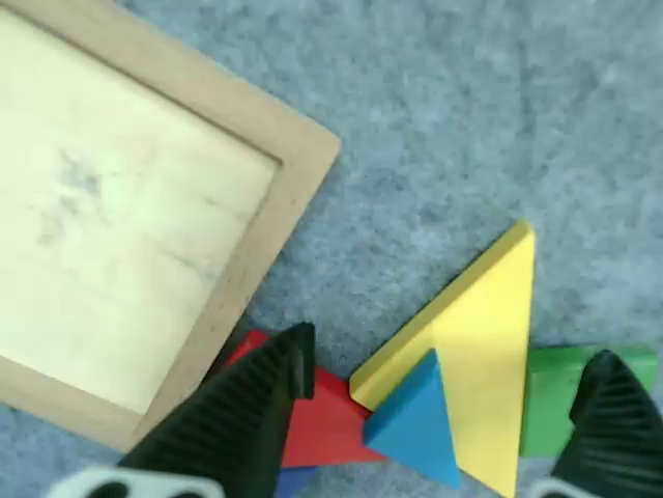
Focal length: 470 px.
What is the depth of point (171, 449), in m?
0.081
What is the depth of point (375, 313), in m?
0.132
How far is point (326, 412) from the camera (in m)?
0.135
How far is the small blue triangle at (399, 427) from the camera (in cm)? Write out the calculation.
Real size ≈ 2.4 cm
Opposite edges: (364, 434), (447, 418)
Size in pixels = √((447 − 364)² + (434 − 418)²) = 85 px
Distance = focal length × real size / size in pixels = 470 × 2.4 / 85 = 13.3 cm
